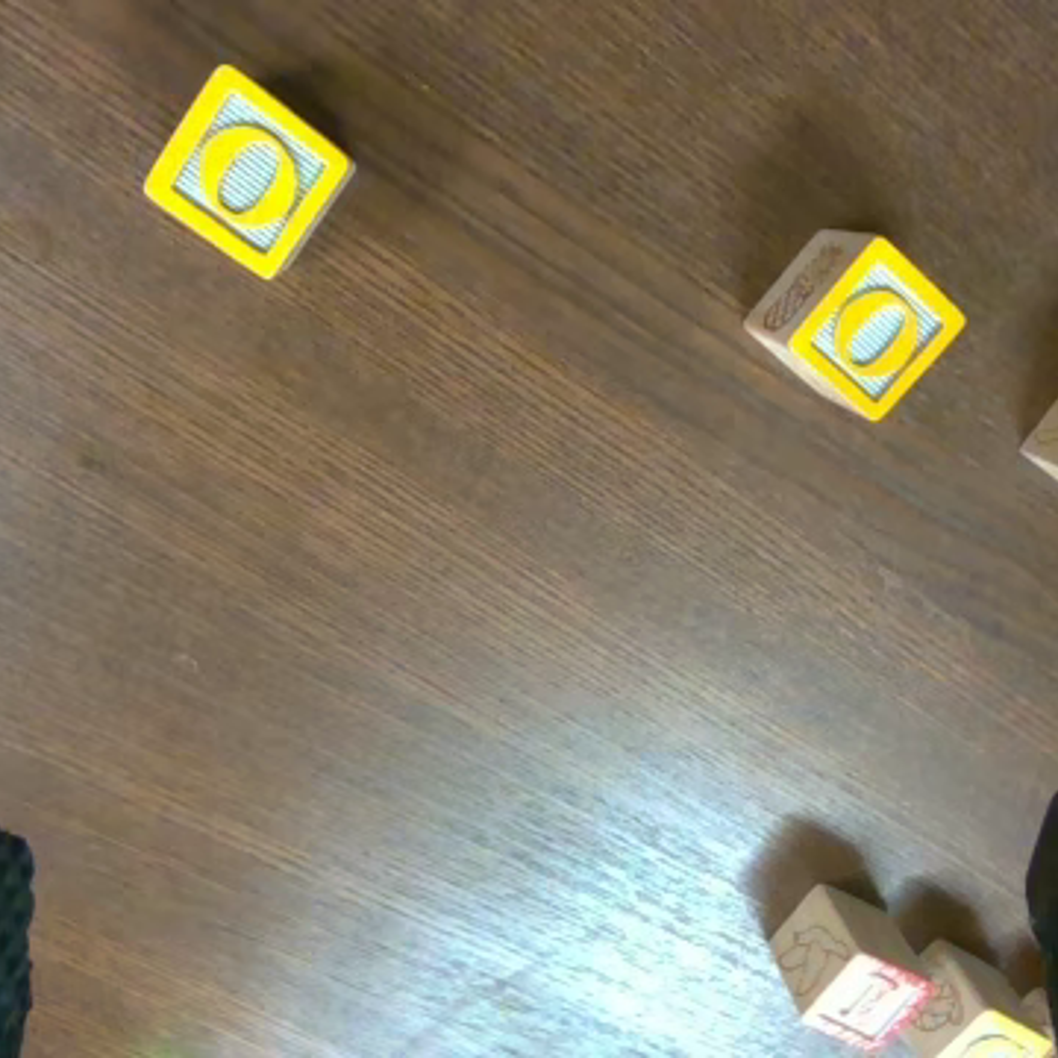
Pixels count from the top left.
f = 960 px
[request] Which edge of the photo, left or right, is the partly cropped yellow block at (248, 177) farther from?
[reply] right
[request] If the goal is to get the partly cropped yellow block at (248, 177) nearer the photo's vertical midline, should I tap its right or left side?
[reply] left
